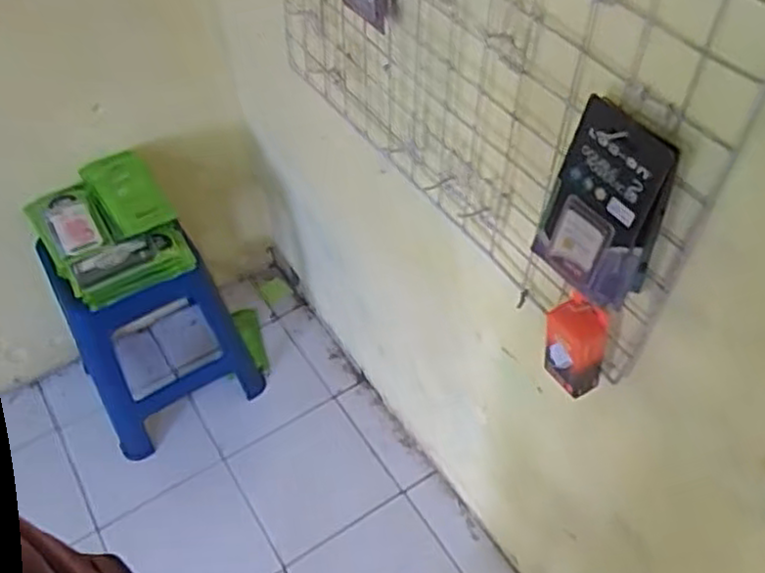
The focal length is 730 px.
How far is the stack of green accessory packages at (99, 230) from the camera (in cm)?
148.4
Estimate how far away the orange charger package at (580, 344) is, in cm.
81.8
